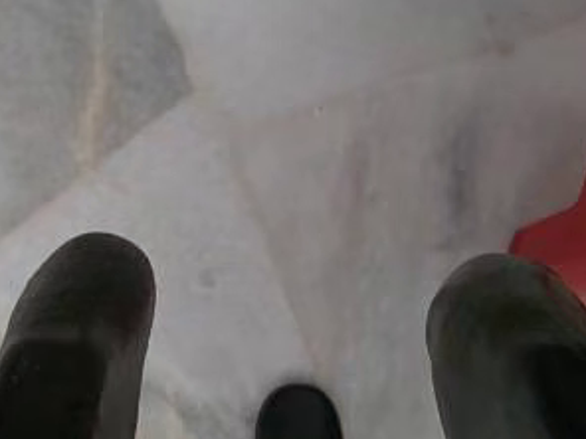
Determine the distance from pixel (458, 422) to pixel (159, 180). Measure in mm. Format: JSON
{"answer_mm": 594}
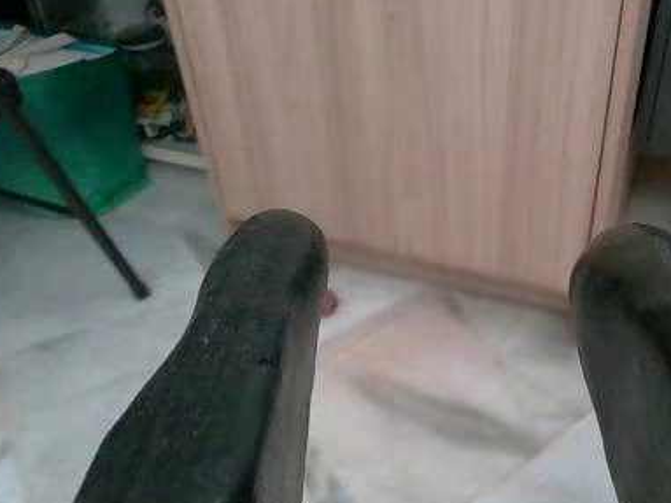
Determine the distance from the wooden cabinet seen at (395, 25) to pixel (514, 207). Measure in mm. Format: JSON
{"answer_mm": 271}
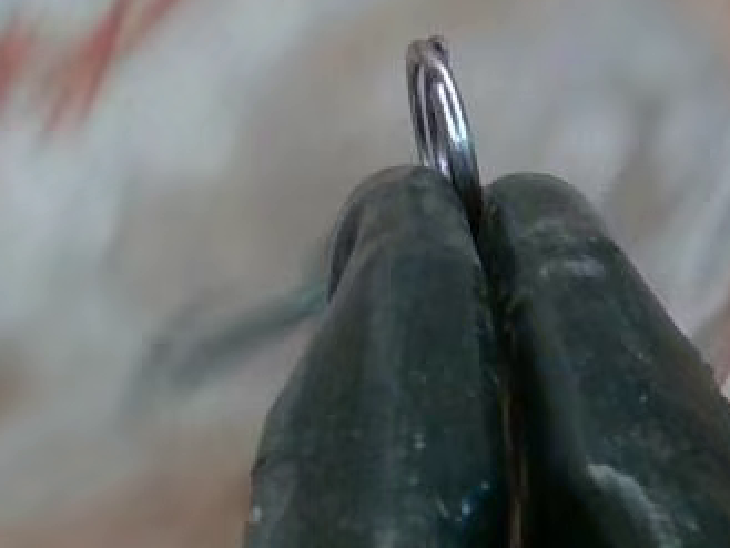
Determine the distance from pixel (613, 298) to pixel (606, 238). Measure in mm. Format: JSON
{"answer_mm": 12}
